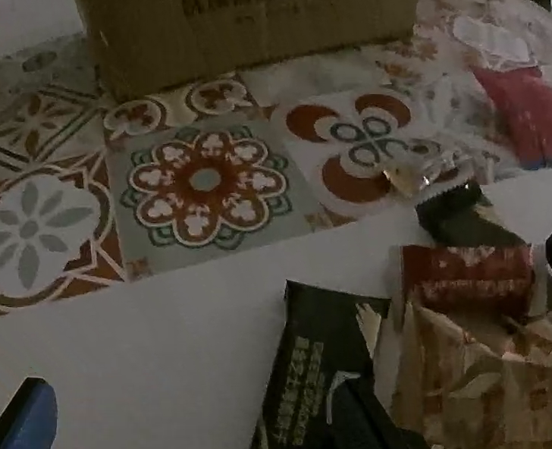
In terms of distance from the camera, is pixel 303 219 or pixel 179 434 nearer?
pixel 179 434

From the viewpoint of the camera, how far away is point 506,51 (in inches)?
12.90

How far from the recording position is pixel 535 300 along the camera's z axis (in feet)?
0.484

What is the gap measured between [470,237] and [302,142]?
9.9 cm

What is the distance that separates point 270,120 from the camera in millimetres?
253

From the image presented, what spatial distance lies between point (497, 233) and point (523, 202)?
0.145ft

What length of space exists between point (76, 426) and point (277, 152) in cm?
15.8

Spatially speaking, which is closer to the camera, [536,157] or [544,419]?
[544,419]

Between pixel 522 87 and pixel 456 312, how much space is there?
170 millimetres

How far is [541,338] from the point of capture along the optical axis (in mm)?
135

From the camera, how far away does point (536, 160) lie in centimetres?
23.3

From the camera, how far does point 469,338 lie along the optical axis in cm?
12.8

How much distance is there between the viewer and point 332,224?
20.2 cm

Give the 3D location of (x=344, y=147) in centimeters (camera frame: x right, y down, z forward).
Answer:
(3.6, -4.0, 23.8)

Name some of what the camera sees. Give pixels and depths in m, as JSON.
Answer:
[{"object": "red bag", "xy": [534, 117], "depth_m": 0.237}, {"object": "small red packet", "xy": [465, 280], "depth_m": 0.157}, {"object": "gold crinkled bag", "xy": [496, 394], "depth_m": 0.118}, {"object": "black packet", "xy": [299, 409], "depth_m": 0.137}]

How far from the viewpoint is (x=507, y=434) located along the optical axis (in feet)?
0.369

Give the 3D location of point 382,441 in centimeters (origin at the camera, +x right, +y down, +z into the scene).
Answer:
(2.4, 4.4, 8.8)

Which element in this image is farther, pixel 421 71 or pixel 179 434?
pixel 421 71
